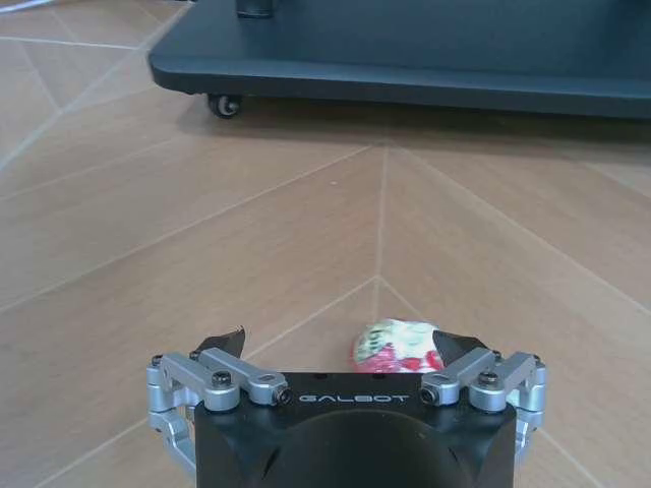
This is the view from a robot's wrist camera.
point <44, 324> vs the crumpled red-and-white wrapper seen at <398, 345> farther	point <44, 324>
